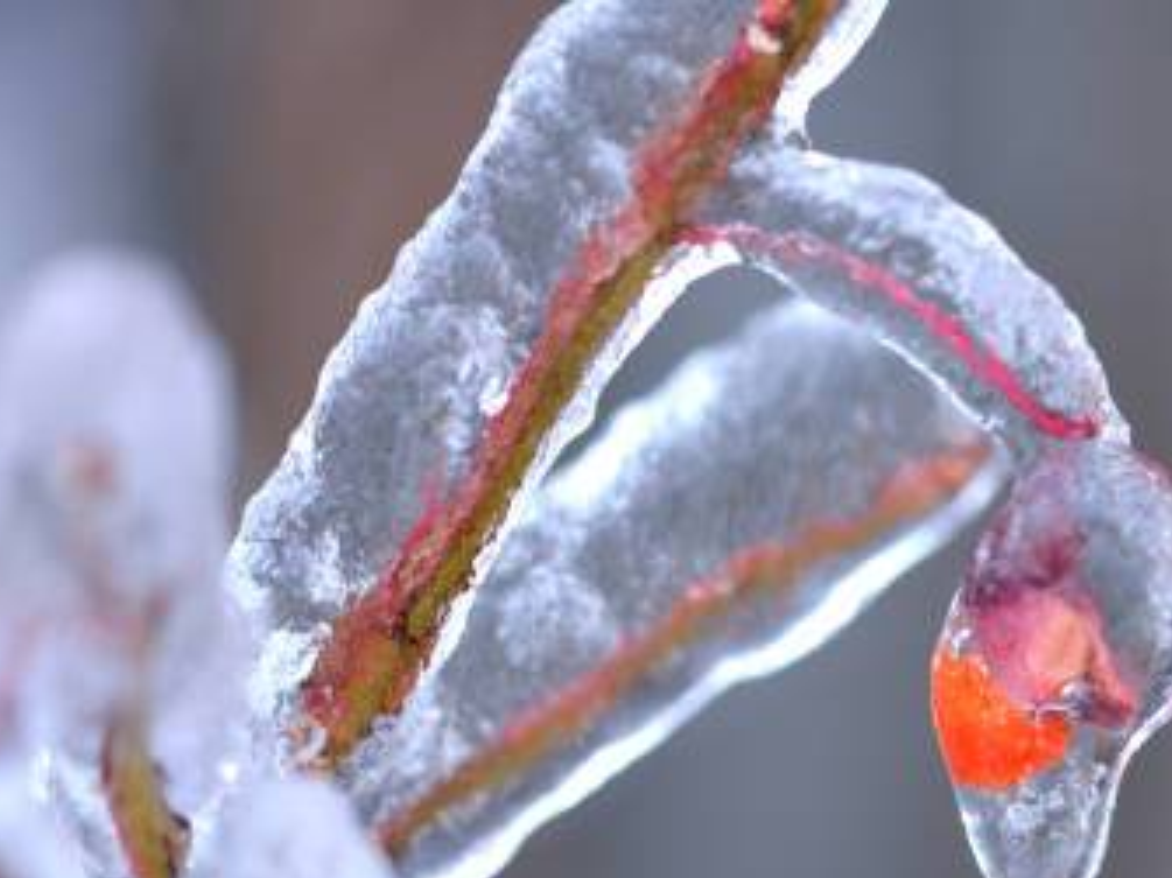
### Would you say the thin branch at pixel (683,638) or the surface at (159,330) is farther from the camera?
the thin branch at pixel (683,638)

### Find the distance between the surface at (683,141) and the thin branch at pixel (683,638). (in cm) A rough figure will do. Spell it out.
two centimetres

### Estimate how far from the lens the orange berry is. (in cm) A rough figure will do. Spell it out.
fourteen centimetres

### Depth estimate for the surface at (551,64), please. (in cm) A rough figure will do. Spell it out.
thirteen centimetres

### Quick one: depth of the surface at (683,141) in cm? A rough figure will do. Spell it out.
thirteen centimetres

